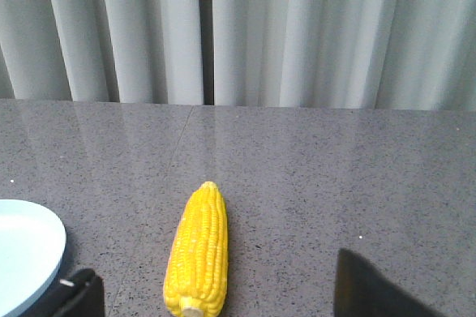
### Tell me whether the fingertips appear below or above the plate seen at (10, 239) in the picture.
The fingertips appear below the plate seen at (10, 239) in the picture.

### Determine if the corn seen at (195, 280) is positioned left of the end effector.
Yep.

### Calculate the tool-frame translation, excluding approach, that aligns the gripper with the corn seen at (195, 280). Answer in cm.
Move 1.8 cm left and 10.6 cm down.

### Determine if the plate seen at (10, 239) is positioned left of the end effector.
Yep.

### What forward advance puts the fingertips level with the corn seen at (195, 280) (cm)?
Approximately 16.5 cm.

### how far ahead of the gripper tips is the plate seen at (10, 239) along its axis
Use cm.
26.9 cm or so.

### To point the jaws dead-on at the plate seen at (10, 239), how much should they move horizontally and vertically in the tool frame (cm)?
You'd move 21.5 cm left and 12.7 cm down.

